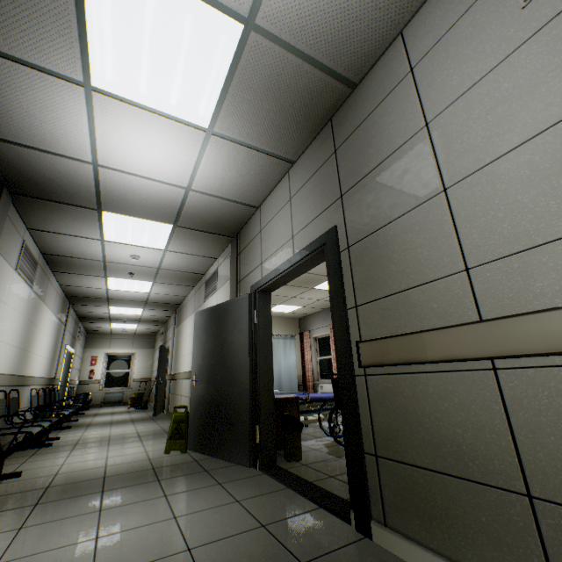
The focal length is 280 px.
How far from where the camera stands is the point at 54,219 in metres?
4.12

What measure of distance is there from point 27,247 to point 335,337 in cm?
501

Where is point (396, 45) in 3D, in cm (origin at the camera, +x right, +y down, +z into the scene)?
(85, -174, 207)

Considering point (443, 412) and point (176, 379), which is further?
point (176, 379)

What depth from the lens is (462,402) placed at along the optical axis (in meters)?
1.39

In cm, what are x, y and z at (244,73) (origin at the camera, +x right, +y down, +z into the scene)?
(-29, -167, 225)

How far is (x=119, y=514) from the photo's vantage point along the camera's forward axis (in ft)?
7.30

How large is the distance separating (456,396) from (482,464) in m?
0.29

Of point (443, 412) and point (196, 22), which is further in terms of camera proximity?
point (196, 22)

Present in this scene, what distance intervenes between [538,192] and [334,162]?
5.44ft

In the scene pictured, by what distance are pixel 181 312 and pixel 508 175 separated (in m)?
8.68

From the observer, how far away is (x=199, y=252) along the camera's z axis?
17.7ft

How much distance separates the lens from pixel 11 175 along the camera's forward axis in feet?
10.6

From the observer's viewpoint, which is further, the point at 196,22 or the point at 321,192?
the point at 321,192

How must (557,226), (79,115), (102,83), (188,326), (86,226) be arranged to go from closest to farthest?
(557,226), (102,83), (79,115), (86,226), (188,326)

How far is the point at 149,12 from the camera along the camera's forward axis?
1.86 meters

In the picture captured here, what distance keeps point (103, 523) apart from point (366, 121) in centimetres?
368

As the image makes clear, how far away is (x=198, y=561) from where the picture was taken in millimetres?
1601

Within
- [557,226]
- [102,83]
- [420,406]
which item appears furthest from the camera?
[102,83]

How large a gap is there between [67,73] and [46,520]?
3.48m

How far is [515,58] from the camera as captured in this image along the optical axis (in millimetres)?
1368

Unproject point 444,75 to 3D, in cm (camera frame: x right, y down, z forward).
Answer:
(99, -123, 169)

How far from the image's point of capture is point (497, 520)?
121cm
